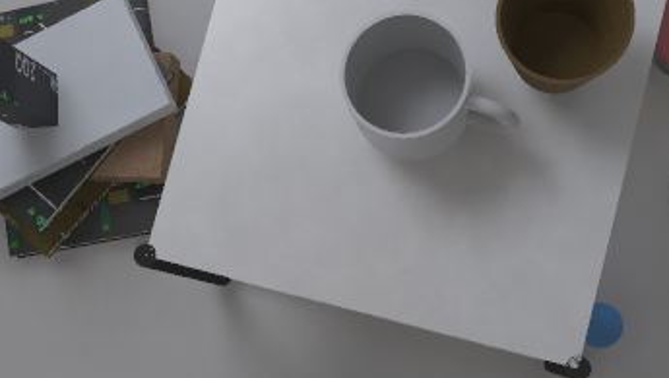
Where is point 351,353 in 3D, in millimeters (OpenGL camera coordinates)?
(16, -151, -963)

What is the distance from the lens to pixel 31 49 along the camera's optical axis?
3.090ft

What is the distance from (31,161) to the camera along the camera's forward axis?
926 millimetres

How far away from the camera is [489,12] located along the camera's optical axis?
75.1 cm

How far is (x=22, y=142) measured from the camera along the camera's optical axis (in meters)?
0.930

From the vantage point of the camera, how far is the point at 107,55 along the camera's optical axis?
3.056 feet

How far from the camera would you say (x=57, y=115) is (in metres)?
0.927

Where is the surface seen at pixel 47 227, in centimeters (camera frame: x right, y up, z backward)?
(-26.1, -3.5, -95.4)

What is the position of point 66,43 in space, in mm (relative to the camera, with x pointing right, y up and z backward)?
(-238, 129, -938)

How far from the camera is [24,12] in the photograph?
1.035 metres

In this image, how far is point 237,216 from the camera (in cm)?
75.4

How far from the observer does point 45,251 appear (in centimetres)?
98.5
